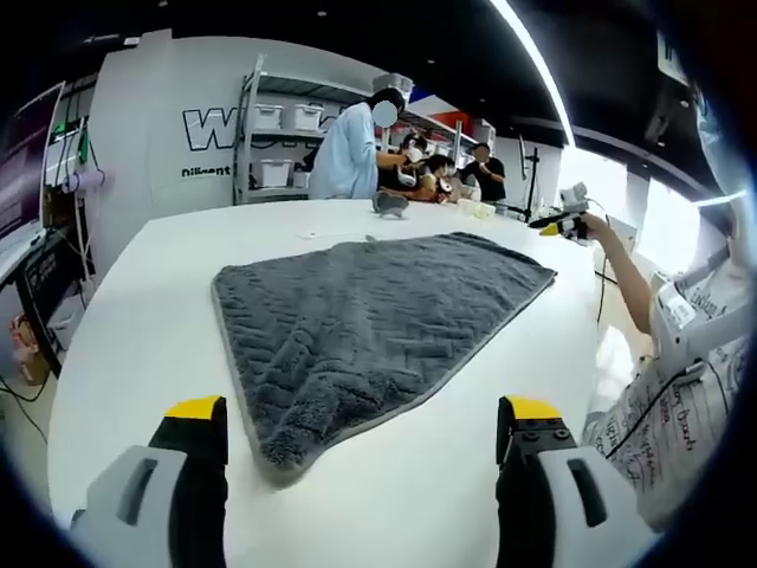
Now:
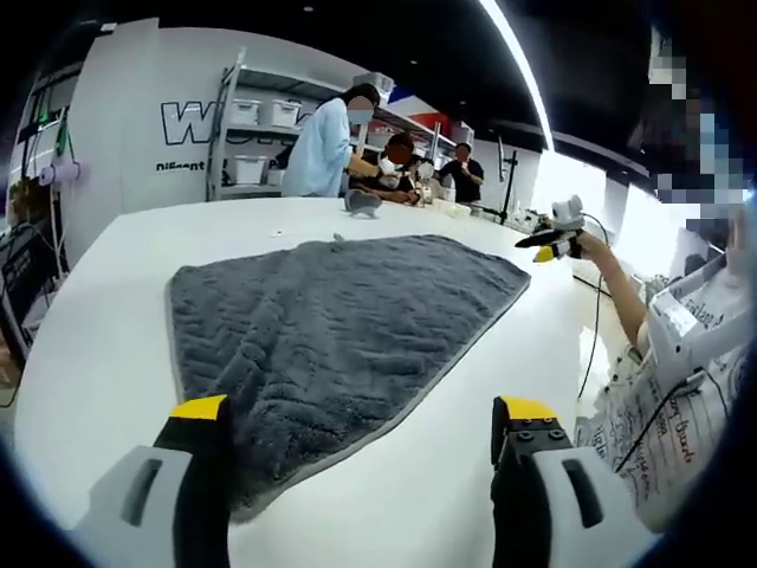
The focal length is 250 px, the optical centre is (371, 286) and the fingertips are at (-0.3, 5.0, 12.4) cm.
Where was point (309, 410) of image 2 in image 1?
[355, 379]
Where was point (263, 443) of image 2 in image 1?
[317, 407]
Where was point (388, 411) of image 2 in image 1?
[420, 386]
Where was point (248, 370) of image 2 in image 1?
[300, 353]
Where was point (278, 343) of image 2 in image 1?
[323, 332]
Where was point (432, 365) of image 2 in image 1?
[458, 350]
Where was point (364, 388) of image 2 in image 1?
[400, 367]
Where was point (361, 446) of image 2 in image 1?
[394, 415]
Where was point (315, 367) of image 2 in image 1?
[357, 349]
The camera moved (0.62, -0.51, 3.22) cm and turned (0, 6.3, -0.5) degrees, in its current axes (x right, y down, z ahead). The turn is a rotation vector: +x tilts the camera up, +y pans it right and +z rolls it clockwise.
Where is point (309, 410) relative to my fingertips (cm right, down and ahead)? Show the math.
Match in image 1: (355, 379)
Lens distortion: too large to triangulate
Depth by eye ≈ 13.0 cm
Right of the camera ≈ -3.6 cm
Down from the camera ≈ 7.2 cm
Offset = (right, down, depth) - fingertips = (-3.6, 7.2, 13.0) - (-0.3, 5.0, 12.4) = (-3.3, 2.2, 0.6) cm
Is that point where the fingertips would close? no
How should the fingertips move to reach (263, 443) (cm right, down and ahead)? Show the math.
Match in image 1: (317, 407)
Lens distortion: too large to triangulate
Depth by eye ≈ 10.0 cm
Right of the camera ≈ -5.5 cm
Down from the camera ≈ 8.0 cm
Offset = (right, down, depth) - fingertips = (-5.5, 8.0, 10.0) - (-0.3, 5.0, 12.4) = (-5.2, 3.0, -2.4) cm
Is that point where the fingertips would close? no
